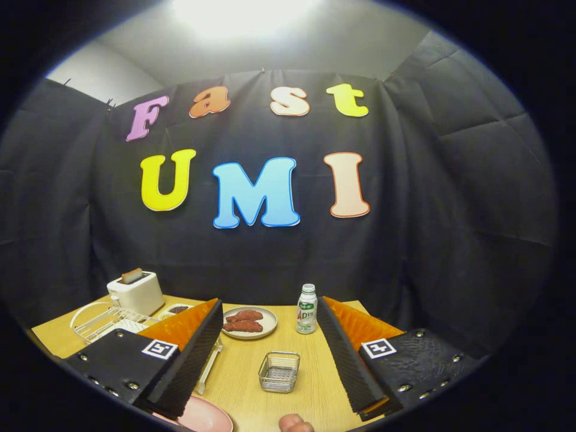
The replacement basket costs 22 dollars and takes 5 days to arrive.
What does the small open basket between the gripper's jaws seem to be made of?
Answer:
Metal wire
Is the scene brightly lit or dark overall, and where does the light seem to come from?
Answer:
It is well lit, with a bright light overhead at the top of the picture.
Depth of the spot at (392, 270) from the viewer?
Answer:
Around 76.2 cm.
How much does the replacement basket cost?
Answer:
22 dollars
More than 20 cm between the camera and the white toaster at pixel (135, 291)?
Answer:
Yes.
From this vantage point, how far off is the spot at (333, 240)?
Answer:
Around 75.9 cm.
What is the distance between the white toaster at pixel (135, 291) and the spot at (392, 270), measured point to point?
Answer:
Around 102.8 cm.
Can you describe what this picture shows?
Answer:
A fisheye view past two gripper jaws shows a table with a toaster, a plate of food, a bottle and a wire basket, in front of a black curtain with colourful letters on it.
